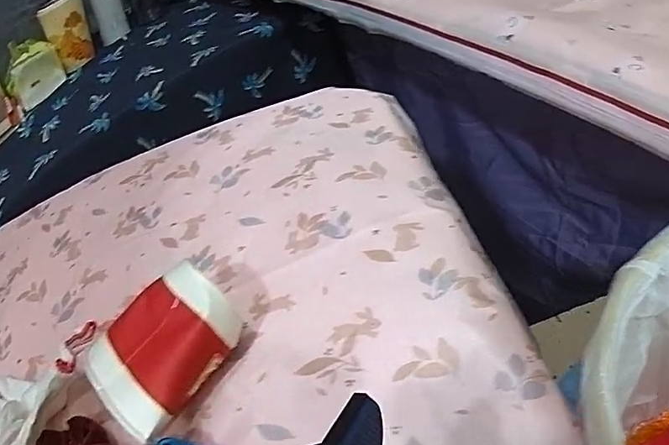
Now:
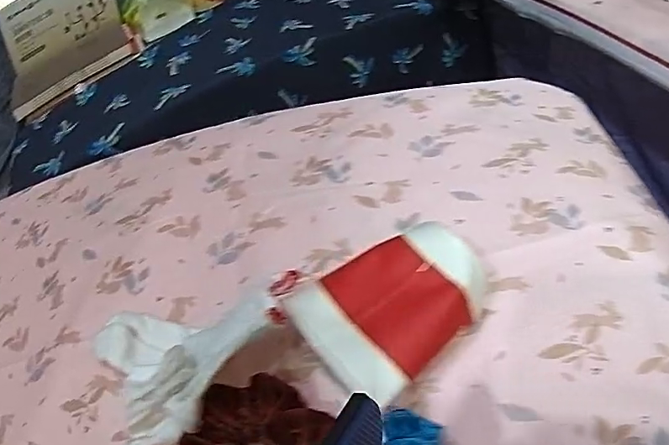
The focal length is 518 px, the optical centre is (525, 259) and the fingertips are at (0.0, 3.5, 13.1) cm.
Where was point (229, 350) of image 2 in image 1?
[40, 400]
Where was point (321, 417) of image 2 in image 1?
out of view
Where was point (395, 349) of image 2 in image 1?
[153, 384]
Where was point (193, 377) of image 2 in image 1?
[22, 427]
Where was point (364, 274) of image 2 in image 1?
[135, 317]
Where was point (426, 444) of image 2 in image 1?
out of view
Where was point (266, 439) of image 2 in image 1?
out of view
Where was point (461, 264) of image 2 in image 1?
[203, 296]
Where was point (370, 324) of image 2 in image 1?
[135, 363]
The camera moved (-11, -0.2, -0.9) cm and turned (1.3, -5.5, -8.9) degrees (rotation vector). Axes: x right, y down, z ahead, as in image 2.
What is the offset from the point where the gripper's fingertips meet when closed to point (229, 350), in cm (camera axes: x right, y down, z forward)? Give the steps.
Same point in image 1: (40, 400)
Lens distortion: too large to triangulate
Depth: about 20.4 cm
Right of the camera: about -13.4 cm
Down from the camera: about 4.1 cm
Offset = (right, down, depth) - fingertips = (-13.4, 4.1, 20.4) - (0.0, 3.5, 13.1) = (-13.4, 0.6, 7.3) cm
Between the fingers? no
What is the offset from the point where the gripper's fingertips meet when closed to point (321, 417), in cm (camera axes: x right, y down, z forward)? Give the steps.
Same point in image 1: out of view, so can't triangulate
Depth: about 21.2 cm
Right of the camera: about -9.2 cm
Down from the camera: about 7.1 cm
Offset = (right, down, depth) - fingertips = (-9.2, 7.1, 21.2) - (0.0, 3.5, 13.1) = (-9.2, 3.6, 8.1) cm
Between the fingers? no
